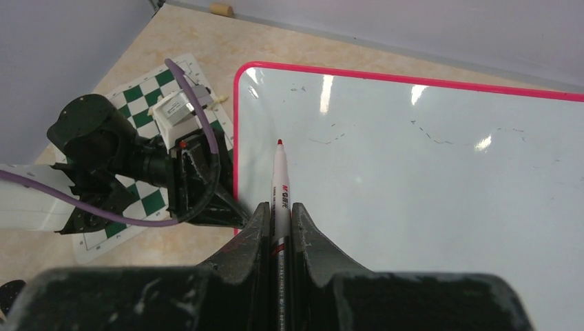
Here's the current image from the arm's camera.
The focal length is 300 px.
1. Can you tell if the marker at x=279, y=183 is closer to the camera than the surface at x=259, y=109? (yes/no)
yes
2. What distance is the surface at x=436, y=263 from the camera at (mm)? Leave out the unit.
308
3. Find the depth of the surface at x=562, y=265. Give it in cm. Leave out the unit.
27.7
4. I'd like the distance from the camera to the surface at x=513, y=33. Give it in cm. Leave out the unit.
48.2
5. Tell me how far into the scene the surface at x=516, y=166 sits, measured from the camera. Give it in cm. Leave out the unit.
27.5
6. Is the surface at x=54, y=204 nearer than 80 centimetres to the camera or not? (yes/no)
yes
